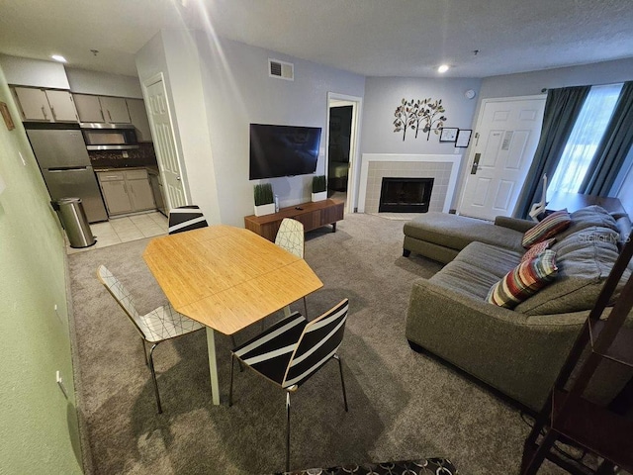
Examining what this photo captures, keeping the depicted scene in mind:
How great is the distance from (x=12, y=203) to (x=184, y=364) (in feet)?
4.77

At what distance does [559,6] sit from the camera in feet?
6.23

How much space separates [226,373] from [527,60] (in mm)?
4943

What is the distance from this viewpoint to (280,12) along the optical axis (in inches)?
81.7

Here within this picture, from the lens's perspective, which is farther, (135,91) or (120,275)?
(135,91)

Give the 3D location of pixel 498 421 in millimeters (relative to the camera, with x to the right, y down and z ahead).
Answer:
(1057, 1062, 1416)

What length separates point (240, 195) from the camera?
3.35 m

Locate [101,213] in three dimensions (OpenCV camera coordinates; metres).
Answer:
(-3.76, -0.42, 4.27)

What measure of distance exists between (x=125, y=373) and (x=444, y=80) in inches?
225

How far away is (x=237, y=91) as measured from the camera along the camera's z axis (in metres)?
2.96

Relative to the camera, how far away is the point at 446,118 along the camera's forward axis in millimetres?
4461

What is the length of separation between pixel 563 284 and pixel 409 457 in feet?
3.95

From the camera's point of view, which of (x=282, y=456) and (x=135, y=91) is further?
(x=135, y=91)

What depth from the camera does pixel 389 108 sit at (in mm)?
4438

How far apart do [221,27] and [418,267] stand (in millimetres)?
3350

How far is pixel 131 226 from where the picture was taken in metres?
4.16

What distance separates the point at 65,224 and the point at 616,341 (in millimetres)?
5043

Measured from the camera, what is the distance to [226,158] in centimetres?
309

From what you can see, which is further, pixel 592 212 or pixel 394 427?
pixel 592 212

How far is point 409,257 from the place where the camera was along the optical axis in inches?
129

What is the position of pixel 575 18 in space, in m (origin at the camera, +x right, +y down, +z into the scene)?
(2.19, -1.86, 2.07)

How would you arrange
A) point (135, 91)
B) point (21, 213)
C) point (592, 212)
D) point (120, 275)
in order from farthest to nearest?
point (135, 91), point (120, 275), point (592, 212), point (21, 213)

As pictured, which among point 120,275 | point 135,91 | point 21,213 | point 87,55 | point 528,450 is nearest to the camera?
point 528,450
